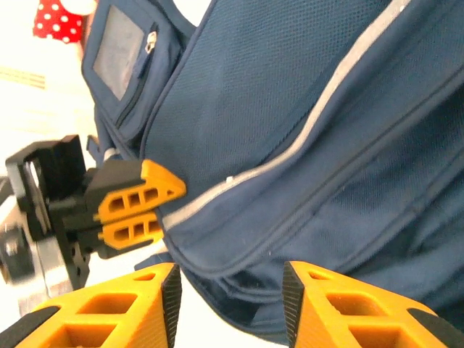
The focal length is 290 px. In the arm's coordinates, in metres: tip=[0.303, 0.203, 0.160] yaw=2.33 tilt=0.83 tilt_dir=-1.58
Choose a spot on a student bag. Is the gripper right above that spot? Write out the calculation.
Student bag: at (291, 108)
Spot straight below the gripper: (316, 245)
Offset right in the picture ≈ -0.012 m
Offset up in the picture ≈ 0.075 m
Picture right, in the arm's axes = (cos(yaw), sin(yaw)) = (cos(2.33), sin(2.33)) = (-0.688, 0.725)
Picture up, in the arm's axes = (-sin(yaw), cos(yaw)) = (-0.725, -0.688)
Move = offset right × picture right + offset up × picture up = -0.012 × (-0.688, 0.725) + 0.075 × (-0.725, -0.688) = (-0.046, -0.060) m
Target = tip + move = (0.303, 0.203) + (-0.046, -0.060) = (0.257, 0.143) m
Length of the move = √((-0.046)² + (-0.060)²) = 0.076 m
Lined up (within 0.02 m)? 0.076 ≥ 0.02, so no
